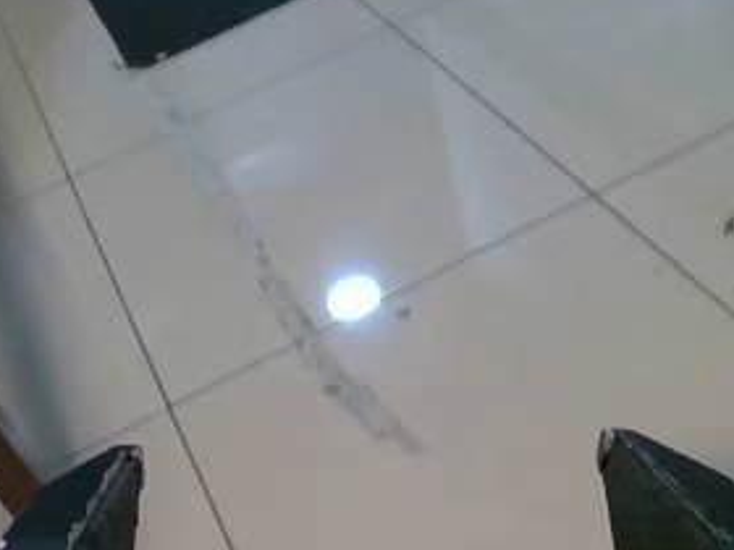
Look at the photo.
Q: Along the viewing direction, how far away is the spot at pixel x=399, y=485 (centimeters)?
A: The z-distance from the camera to the spot at pixel x=399, y=485 is 102.8 centimeters.
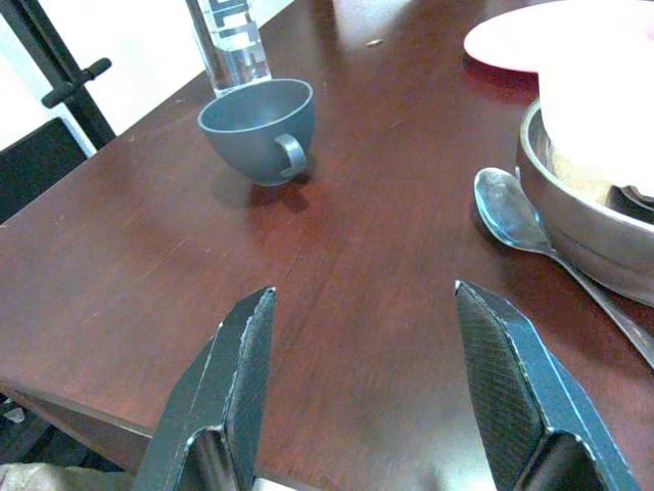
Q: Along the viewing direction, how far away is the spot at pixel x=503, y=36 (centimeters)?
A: The z-distance from the camera to the spot at pixel x=503, y=36 is 48.4 centimeters.
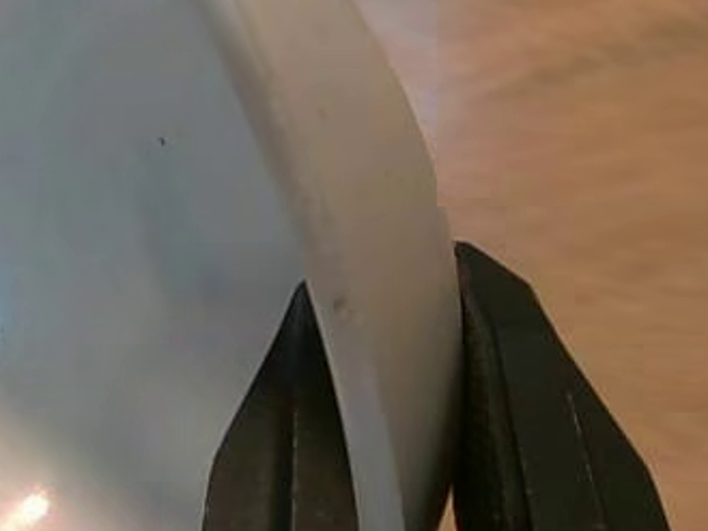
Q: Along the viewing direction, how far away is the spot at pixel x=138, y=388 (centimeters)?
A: The z-distance from the camera to the spot at pixel x=138, y=388 is 15.6 centimeters.
